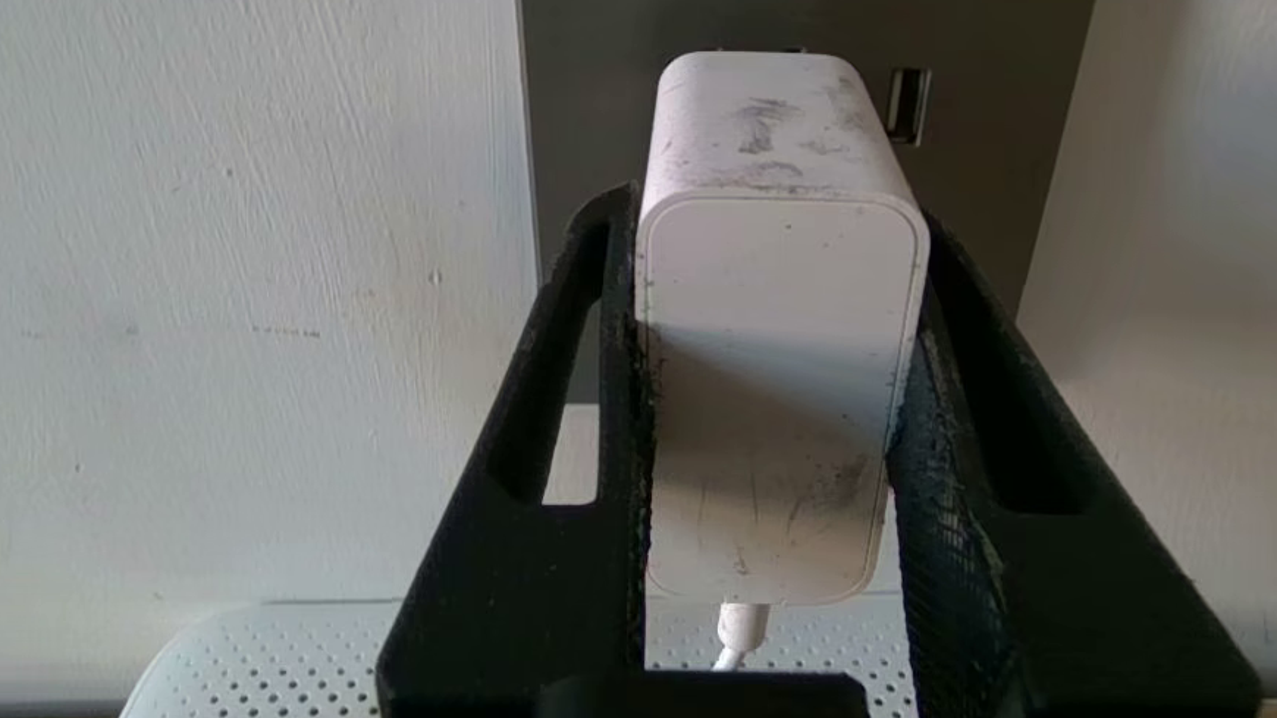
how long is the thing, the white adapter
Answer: Around 6.8 centimeters long.
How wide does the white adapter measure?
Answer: 2.8 centimeters or so.
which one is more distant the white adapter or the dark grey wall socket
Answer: The dark grey wall socket lies farther out.
